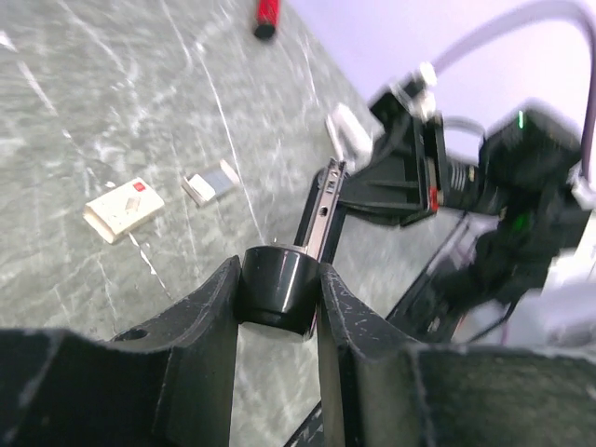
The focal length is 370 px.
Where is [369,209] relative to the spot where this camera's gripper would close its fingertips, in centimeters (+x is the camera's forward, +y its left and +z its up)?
(16.0, -6.7, 3.2)

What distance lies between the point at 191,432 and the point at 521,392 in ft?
0.223

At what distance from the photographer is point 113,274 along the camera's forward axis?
269 millimetres

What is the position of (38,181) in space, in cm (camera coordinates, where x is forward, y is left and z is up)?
(27.1, 19.4, 3.4)

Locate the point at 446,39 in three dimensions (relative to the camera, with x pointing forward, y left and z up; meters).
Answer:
(0.680, -0.282, 0.351)

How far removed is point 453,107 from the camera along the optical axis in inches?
27.83

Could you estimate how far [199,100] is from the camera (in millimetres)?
435

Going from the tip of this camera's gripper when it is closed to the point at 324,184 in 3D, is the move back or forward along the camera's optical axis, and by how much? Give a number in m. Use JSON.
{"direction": "forward", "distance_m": 0.148}

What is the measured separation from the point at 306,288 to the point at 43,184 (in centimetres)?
25.0

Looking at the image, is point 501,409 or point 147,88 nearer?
point 501,409

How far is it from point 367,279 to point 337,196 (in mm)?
190

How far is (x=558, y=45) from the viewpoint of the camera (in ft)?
1.947

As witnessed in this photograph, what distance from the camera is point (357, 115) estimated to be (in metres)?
0.700

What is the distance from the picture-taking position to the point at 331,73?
2.406 feet

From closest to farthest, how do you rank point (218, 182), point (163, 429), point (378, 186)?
1. point (163, 429)
2. point (378, 186)
3. point (218, 182)

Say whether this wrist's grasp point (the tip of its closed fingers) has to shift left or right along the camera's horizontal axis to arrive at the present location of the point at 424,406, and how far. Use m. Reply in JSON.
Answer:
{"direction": "right", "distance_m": 0.019}

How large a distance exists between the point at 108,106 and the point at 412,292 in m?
0.421

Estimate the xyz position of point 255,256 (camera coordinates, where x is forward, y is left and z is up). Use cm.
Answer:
(12.7, 1.4, -1.1)

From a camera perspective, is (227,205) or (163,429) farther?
(227,205)

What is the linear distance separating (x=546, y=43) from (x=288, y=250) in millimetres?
706

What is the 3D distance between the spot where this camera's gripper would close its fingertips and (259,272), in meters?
0.028

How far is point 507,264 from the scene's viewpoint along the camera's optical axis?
0.420m

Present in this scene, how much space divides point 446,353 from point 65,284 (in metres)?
0.275

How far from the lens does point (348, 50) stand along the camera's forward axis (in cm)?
79.0

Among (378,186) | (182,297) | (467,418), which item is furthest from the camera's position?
(378,186)

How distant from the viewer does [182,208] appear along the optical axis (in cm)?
33.9

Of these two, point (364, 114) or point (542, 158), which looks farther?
point (364, 114)
